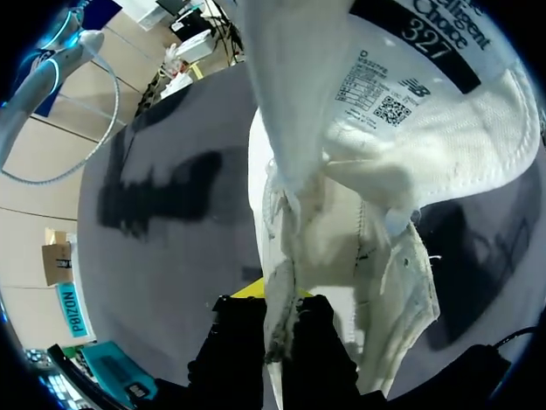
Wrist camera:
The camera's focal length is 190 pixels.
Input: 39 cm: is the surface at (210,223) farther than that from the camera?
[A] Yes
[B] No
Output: [B] No
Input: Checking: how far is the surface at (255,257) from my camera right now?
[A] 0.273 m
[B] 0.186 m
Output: [B] 0.186 m
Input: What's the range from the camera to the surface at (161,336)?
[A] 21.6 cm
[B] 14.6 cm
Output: [A] 21.6 cm
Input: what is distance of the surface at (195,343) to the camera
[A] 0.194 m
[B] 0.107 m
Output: [A] 0.194 m
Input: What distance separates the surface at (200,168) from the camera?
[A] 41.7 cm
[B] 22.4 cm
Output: [B] 22.4 cm
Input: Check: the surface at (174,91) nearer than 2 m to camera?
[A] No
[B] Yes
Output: [B] Yes
